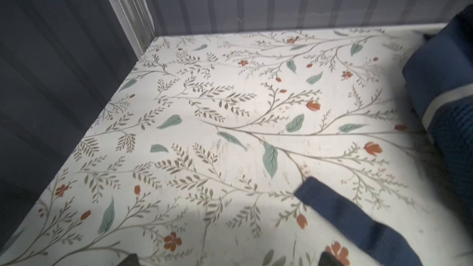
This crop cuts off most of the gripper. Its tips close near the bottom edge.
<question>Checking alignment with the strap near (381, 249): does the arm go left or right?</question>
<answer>Right.</answer>
